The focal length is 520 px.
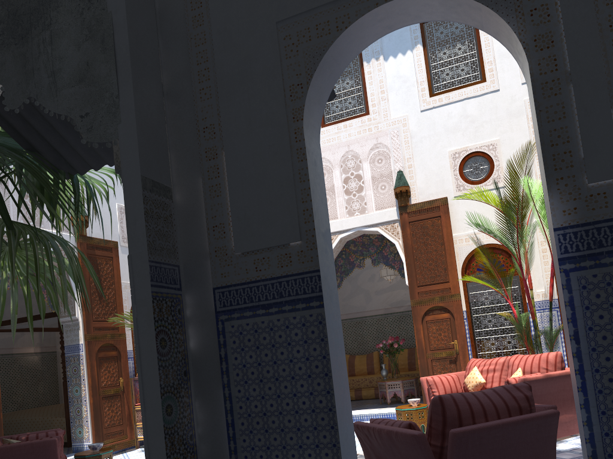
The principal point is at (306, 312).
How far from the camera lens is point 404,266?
629 cm

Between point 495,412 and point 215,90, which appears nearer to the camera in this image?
point 215,90

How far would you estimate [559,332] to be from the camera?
16.8 ft

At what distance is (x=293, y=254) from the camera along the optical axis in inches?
70.5

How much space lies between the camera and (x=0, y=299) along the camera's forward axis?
412cm

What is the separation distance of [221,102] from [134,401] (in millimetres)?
5147

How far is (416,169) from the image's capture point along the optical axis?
6.28 meters

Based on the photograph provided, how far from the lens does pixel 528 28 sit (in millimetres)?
1528

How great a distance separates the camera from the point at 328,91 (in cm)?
174

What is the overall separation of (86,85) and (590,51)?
1.57 m

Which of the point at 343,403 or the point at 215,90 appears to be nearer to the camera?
the point at 343,403

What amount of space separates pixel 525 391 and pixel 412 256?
12.9 feet

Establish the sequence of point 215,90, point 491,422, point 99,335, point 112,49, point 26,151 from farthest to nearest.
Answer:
point 99,335 > point 26,151 > point 491,422 > point 215,90 > point 112,49

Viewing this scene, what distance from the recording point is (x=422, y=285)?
6.15m

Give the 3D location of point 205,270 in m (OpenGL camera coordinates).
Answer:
(-0.37, 0.15, -1.94)

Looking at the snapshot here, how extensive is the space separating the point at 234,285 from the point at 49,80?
0.97 metres

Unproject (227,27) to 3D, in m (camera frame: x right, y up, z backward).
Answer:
(-0.29, 1.04, -1.91)

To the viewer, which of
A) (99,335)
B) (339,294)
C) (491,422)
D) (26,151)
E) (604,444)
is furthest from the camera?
(339,294)

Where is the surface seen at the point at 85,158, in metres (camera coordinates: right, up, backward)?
(-1.26, 0.88, -2.99)

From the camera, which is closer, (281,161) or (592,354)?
(592,354)

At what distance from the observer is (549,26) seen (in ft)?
4.95

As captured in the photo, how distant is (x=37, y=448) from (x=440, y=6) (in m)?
3.35

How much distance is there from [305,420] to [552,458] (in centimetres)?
128
